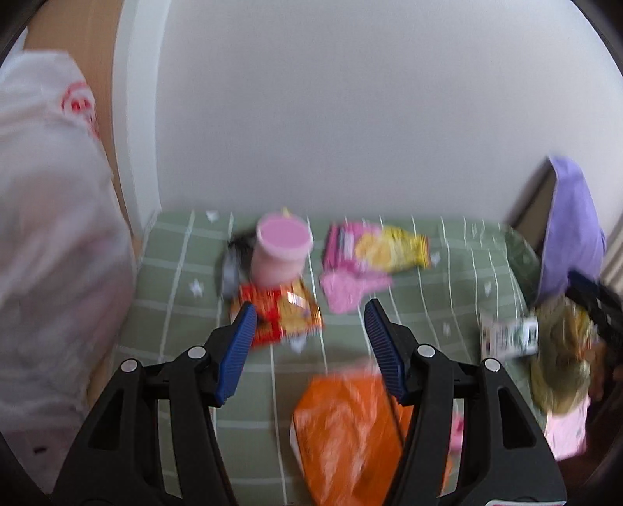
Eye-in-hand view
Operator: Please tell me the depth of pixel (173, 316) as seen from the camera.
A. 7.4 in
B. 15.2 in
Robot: A
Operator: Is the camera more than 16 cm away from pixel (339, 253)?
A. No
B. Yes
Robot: B
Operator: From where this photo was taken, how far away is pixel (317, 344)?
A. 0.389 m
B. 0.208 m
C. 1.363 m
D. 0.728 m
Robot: B
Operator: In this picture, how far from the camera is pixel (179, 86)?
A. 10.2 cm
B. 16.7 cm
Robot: B
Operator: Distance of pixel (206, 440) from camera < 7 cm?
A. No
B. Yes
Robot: B
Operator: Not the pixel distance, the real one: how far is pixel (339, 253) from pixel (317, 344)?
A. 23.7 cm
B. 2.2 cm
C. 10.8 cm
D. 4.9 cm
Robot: C
